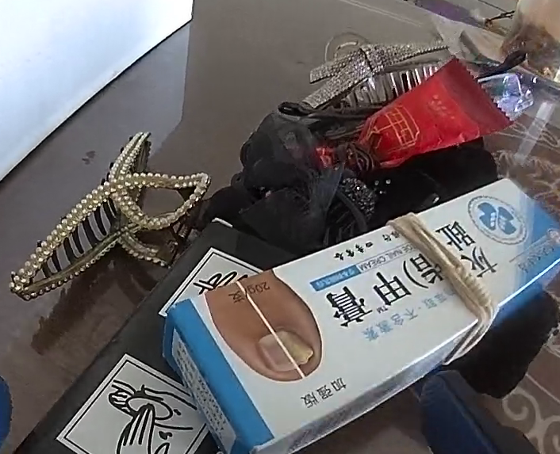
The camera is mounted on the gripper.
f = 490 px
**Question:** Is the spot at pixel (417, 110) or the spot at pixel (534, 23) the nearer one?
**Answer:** the spot at pixel (417, 110)

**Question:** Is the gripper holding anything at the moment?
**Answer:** Nothing that can be seen

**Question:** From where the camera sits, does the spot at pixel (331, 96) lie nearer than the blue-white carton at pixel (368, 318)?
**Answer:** no

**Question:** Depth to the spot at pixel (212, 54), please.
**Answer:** 33.2 centimeters

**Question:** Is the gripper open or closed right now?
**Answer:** It looks open

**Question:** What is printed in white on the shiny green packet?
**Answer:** The shiny packet is red, with gold printing

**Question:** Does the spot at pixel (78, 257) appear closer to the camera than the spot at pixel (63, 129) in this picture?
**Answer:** yes

